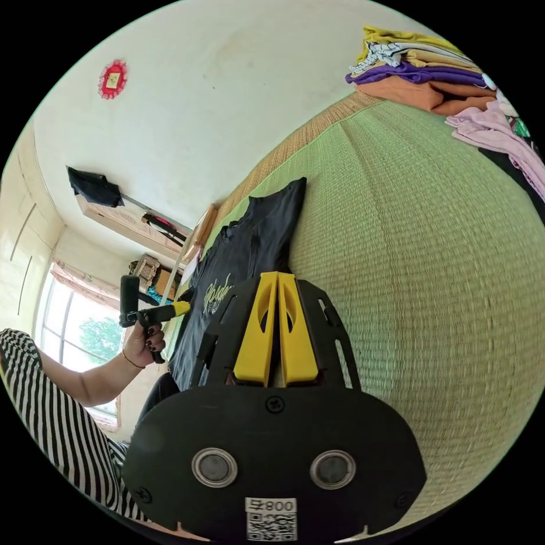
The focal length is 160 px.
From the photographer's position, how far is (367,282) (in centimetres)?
16.5

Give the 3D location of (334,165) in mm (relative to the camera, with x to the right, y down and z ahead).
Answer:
(133, -233, 300)

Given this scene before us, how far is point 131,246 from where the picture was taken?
2245 mm

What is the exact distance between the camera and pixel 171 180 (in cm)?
102.1

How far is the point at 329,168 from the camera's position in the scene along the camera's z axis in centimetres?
30.9

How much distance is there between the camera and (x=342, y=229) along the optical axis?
0.23m

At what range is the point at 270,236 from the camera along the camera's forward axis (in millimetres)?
373

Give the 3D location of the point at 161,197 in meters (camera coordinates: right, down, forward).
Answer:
(-0.999, -0.676, 1.200)

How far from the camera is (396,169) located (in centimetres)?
17.5

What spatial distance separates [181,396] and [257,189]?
2.318ft

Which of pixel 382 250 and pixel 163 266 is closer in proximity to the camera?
pixel 382 250

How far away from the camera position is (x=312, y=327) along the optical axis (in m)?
0.08

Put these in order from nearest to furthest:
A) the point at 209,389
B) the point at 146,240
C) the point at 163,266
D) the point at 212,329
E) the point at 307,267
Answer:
the point at 209,389 → the point at 212,329 → the point at 307,267 → the point at 146,240 → the point at 163,266

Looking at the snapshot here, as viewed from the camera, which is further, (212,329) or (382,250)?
(382,250)

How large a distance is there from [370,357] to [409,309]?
0.06 metres

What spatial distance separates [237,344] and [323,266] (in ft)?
0.62

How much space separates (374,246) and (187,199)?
1.46 meters

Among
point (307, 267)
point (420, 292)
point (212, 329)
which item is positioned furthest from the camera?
point (307, 267)

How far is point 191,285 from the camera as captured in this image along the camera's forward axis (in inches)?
34.54

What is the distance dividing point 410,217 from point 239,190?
3.160ft

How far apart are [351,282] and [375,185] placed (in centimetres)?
15.6

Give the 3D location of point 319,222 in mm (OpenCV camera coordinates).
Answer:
(82, -86, 271)
